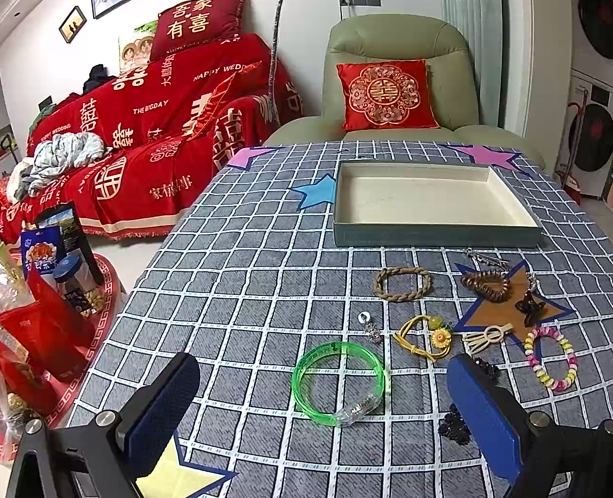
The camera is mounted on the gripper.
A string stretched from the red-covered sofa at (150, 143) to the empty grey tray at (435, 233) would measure 163.0 centimetres.
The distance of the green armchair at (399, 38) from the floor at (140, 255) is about 173.4 centimetres.
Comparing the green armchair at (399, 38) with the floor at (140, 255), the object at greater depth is the floor.
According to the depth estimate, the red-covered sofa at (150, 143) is 144.9 centimetres from the camera.
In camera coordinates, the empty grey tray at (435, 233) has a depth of 34.1 centimetres.
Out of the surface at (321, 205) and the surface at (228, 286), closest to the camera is the surface at (228, 286).
